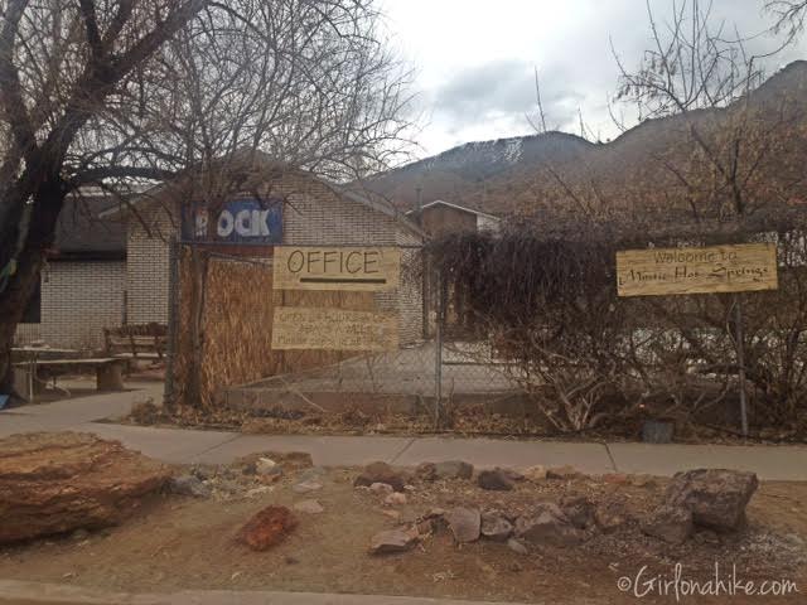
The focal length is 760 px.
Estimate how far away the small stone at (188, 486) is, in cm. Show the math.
Edge pixels: (170, 483), (210, 490)
Real size ≈ 30.7 cm
Size in pixels = √((210 - 170)² + (490 - 483)²) = 41 px
Distance = focal length · real size / size in pixels = 760 · 30.7 / 41 = 569.1 cm
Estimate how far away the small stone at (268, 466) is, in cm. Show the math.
Edge pixels: (255, 465), (279, 465)
Real size ≈ 19.9 cm
Size in pixels = 279 - 255 = 24 px
Distance = focal length · real size / size in pixels = 760 · 19.9 / 24 = 630.2 cm
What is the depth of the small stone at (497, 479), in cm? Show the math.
Edge pixels: (476, 480), (513, 480)
Real size ≈ 27.7 cm
Size in pixels = 513 - 476 = 37 px
Distance = focal length · real size / size in pixels = 760 · 27.7 / 37 = 569.0 cm
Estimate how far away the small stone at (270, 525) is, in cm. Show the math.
Edge pixels: (246, 547), (289, 508)
Real size ≈ 36.6 cm
Size in pixels = √((289 - 246)² + (547 - 508)²) = 58 px
Distance = focal length · real size / size in pixels = 760 · 36.6 / 58 = 479.6 cm
